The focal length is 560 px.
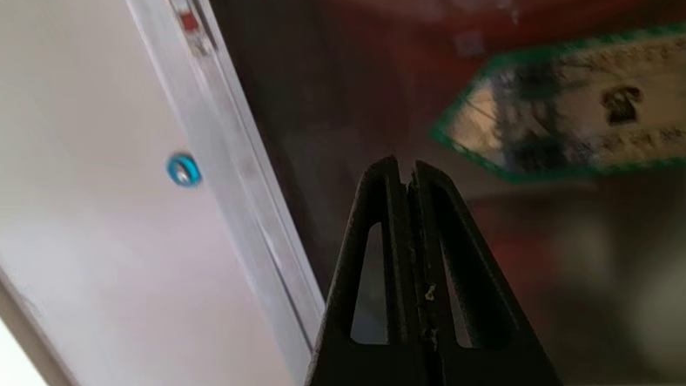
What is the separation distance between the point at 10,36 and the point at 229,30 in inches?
18.95

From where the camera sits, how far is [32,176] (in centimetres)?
86.9

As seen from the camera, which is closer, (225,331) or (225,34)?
(225,34)

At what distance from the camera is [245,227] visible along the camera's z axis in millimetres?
523

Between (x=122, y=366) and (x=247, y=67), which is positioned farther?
(x=122, y=366)

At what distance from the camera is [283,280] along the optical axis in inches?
21.46

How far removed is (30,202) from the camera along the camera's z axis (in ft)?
2.938

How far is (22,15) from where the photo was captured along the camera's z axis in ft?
2.398

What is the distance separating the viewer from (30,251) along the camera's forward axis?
95.5 cm

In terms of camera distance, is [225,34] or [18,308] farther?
[18,308]

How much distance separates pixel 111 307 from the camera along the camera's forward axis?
0.969 m

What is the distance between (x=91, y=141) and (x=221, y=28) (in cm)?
45.4

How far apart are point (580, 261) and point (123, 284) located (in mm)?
738

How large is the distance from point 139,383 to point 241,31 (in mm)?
843

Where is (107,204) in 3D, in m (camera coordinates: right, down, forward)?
(-0.353, 0.016, 0.854)

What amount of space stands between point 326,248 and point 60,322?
73.9 cm

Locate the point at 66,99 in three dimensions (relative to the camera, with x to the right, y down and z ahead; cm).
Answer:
(-37.8, -12.8, 77.9)

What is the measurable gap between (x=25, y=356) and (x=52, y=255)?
0.253 meters

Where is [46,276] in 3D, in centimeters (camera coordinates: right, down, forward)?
(-50.8, 14.3, 97.5)

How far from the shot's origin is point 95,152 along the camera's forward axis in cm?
81.1

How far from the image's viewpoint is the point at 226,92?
1.485 feet
